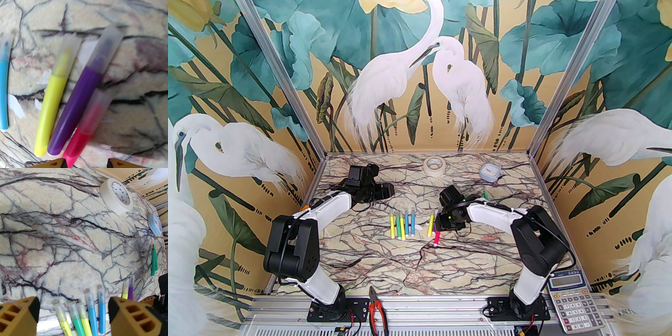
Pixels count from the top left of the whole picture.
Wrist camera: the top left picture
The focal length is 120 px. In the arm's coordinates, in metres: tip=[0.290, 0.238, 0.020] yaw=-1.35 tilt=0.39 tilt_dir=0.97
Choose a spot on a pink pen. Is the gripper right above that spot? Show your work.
Pink pen: at (79, 143)
Going straight down, the gripper lands at: (95, 142)
Offset right in the picture ≈ -0.011 m
Offset up in the picture ≈ 0.006 m
Picture right, in the arm's axes = (cos(yaw), sin(yaw)) = (cos(-1.35), sin(-1.35)) = (0.219, -0.976)
Picture up, in the arm's axes = (-sin(yaw), cos(yaw)) = (0.976, 0.219)
Move = offset right × picture right + offset up × picture up = -0.011 × (0.219, -0.976) + 0.006 × (0.976, 0.219) = (0.003, 0.012) m
Target = tip + move = (0.290, 0.238) + (0.003, 0.012) = (0.293, 0.250) m
Length of the move = √(0.003² + 0.012²) = 0.012 m
Lined up (within 0.02 m)? 0.012 < 0.02, so yes
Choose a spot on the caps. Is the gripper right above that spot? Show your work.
Caps: at (108, 47)
Going straight down, the gripper lands at: (95, 142)
Offset right in the picture ≈ 0.010 m
Offset up in the picture ≈ 0.084 m
Picture right, in the arm's axes = (cos(yaw), sin(yaw)) = (cos(-1.35), sin(-1.35)) = (0.219, -0.976)
Picture up, in the arm's axes = (-sin(yaw), cos(yaw)) = (0.976, 0.219)
Move = offset right × picture right + offset up × picture up = 0.010 × (0.219, -0.976) + 0.084 × (0.976, 0.219) = (0.084, 0.009) m
Target = tip + move = (0.290, 0.238) + (0.084, 0.009) = (0.374, 0.247) m
Length of the move = √(0.084² + 0.009²) = 0.084 m
Lined up (within 0.02 m)? 0.084 ≥ 0.02, so no
